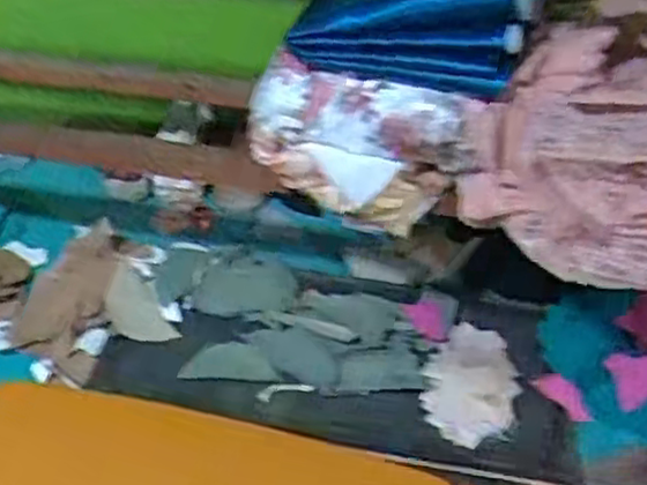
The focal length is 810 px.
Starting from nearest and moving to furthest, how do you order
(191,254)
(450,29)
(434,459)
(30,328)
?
(450,29) < (434,459) < (30,328) < (191,254)

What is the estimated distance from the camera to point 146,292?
978 millimetres

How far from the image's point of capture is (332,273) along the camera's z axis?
1039mm

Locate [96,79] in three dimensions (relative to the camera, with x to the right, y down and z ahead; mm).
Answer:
(-265, -191, 949)

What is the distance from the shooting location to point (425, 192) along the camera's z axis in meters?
0.75

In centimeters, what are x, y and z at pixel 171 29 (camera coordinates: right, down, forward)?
(-22.2, -31.1, 118.8)

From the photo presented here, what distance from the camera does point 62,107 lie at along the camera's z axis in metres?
1.15

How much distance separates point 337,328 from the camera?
93.4 cm

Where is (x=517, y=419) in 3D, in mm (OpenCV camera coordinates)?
(205, 188, 867)

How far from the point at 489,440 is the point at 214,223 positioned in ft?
1.54

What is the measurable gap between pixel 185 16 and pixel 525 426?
2.328 ft

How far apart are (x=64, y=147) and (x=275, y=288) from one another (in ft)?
1.01

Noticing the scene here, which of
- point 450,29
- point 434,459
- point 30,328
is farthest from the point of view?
point 30,328

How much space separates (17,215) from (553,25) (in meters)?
0.79

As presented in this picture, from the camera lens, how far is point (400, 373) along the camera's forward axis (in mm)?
897

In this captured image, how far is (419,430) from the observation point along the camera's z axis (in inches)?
33.71

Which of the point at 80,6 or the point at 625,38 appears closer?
the point at 625,38

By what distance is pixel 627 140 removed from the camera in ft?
2.08

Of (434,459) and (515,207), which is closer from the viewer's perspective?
(515,207)

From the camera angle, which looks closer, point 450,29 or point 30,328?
point 450,29

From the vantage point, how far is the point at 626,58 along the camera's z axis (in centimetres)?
66.6

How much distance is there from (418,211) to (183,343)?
1.129ft

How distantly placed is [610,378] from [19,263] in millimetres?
730
